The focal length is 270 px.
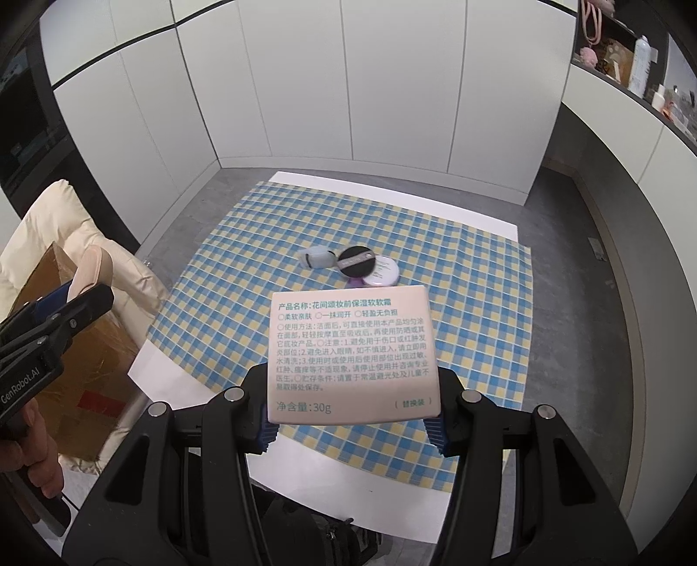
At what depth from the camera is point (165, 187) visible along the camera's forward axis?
1.13 meters

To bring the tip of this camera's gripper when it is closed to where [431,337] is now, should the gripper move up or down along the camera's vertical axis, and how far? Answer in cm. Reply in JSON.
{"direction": "up", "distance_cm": 1.8}

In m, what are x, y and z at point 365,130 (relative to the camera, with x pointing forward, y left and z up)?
(1.105, -0.073, 0.656)

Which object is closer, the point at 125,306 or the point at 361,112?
the point at 125,306

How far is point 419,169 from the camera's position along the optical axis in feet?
3.91

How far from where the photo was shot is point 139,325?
42.2 cm

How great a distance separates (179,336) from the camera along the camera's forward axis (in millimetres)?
356

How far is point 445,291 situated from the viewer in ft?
1.24

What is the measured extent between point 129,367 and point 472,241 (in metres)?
0.64

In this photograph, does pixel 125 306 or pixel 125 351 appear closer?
pixel 125 351

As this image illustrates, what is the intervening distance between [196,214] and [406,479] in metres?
1.46

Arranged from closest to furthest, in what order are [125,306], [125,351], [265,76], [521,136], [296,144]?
[125,351]
[125,306]
[521,136]
[265,76]
[296,144]

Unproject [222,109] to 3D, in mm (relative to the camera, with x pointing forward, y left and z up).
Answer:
(1145, 694, 901)

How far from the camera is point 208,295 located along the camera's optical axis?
398mm

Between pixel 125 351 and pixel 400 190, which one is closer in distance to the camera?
pixel 125 351

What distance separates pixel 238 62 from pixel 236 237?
42.70 inches

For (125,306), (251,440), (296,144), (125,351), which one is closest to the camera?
(251,440)

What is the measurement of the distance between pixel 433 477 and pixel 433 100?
117.7 centimetres

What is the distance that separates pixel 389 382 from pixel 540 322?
1.01m

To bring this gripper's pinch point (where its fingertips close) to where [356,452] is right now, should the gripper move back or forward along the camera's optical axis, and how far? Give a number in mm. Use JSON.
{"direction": "forward", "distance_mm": 131}

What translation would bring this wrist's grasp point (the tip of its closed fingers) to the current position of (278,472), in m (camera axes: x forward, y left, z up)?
(0.118, 0.086, -0.200)

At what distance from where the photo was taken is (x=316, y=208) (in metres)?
0.50

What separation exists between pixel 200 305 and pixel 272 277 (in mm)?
131

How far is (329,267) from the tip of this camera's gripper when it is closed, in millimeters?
292

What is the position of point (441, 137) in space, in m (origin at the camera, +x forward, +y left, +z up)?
(1.021, -0.406, 0.599)

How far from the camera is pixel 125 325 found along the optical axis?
42.3 centimetres

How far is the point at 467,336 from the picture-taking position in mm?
334
